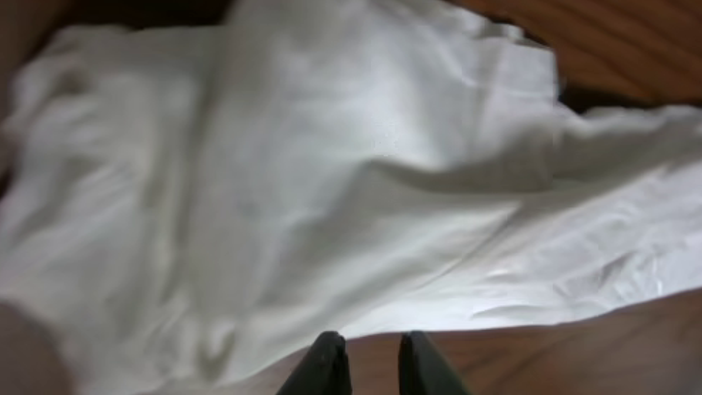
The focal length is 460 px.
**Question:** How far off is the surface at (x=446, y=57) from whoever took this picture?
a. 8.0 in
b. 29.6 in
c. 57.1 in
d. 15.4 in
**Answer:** a.

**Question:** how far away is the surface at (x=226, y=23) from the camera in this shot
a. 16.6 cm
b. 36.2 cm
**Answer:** a.

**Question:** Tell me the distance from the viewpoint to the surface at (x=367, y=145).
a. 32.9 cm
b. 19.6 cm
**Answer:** b.

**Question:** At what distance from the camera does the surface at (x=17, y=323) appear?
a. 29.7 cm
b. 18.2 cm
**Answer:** b.

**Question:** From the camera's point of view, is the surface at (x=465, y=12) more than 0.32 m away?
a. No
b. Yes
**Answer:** a.

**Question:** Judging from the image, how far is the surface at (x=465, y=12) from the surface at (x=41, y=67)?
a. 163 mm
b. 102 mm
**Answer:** a.

